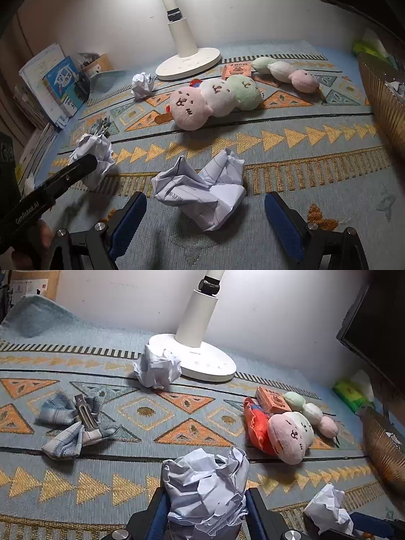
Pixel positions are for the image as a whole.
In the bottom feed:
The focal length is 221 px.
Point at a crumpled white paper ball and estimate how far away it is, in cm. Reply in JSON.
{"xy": [202, 484], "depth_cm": 9.7}
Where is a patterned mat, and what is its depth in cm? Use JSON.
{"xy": [28, 484], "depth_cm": 11.4}
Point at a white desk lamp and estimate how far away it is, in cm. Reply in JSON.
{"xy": [196, 360], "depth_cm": 32.1}
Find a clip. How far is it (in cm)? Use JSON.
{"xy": [75, 423], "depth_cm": 15.6}
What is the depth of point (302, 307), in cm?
41.9
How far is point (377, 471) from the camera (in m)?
0.32
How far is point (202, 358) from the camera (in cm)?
34.0
